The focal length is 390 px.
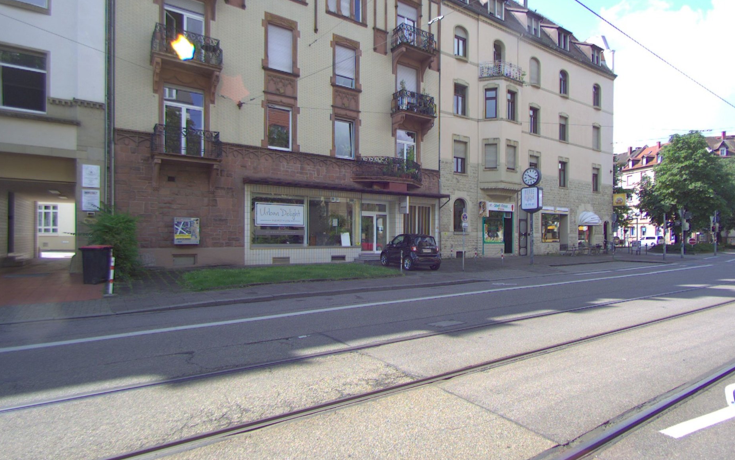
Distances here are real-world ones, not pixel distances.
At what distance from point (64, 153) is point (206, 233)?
17.5 feet

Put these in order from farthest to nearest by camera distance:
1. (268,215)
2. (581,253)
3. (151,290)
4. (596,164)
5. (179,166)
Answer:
(596,164)
(581,253)
(268,215)
(179,166)
(151,290)

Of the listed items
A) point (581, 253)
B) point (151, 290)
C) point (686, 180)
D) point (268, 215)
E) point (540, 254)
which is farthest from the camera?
point (686, 180)

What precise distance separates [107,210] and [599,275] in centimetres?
1833

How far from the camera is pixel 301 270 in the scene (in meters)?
13.1

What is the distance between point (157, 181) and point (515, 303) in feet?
44.4

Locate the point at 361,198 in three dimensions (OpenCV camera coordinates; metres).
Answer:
(-0.34, -1.62, 21.03)

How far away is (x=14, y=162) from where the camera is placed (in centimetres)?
1332

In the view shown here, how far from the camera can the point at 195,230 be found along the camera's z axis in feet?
51.0

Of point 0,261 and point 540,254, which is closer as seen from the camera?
point 0,261

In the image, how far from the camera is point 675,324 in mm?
6544

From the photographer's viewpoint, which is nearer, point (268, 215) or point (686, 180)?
point (268, 215)

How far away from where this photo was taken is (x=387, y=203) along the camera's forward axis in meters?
21.9

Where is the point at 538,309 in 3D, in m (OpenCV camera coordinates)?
(3.48, 1.55, 7.89)

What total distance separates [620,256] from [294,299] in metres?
26.3

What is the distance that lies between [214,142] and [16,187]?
942 cm

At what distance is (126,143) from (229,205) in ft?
14.1

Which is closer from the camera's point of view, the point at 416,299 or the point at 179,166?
the point at 416,299

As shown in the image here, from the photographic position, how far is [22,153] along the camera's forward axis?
13.4 metres

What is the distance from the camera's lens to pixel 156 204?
15109 mm

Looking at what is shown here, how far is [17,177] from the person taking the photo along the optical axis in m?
13.4

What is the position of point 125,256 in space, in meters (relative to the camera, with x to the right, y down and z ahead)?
(-7.45, 0.78, 11.95)

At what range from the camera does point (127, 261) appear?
13254 mm
